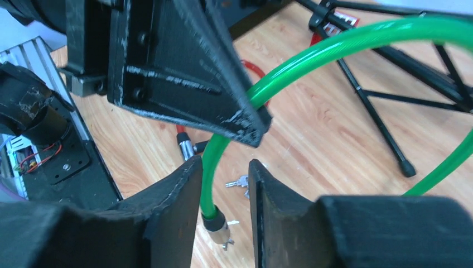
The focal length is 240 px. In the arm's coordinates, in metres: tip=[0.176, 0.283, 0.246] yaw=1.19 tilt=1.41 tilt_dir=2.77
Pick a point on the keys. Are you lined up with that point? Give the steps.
Keys: at (239, 181)
Going straight down, the gripper lands at: (238, 226)
Error right in the picture ≈ 0.001 m
Error up in the picture ≈ 0.066 m
Picture right, in the arm's axes = (cos(yaw), sin(yaw)) = (cos(1.19), sin(1.19)) = (0.372, 0.928)
Picture up, in the arm's axes = (-sin(yaw), cos(yaw)) = (-0.928, 0.372)
Move = error right * picture right + error up * picture up = 0.001 * (0.372, 0.928) + 0.066 * (-0.928, 0.372) = (-0.061, 0.025) m
New position = tip + move = (0.176, 0.283) + (-0.061, 0.025) = (0.115, 0.308) m
Distance to move = sqrt((-0.061)^2 + 0.025^2) = 0.066 m
Lined up (within 0.02 m)? 0.066 >= 0.02, so no
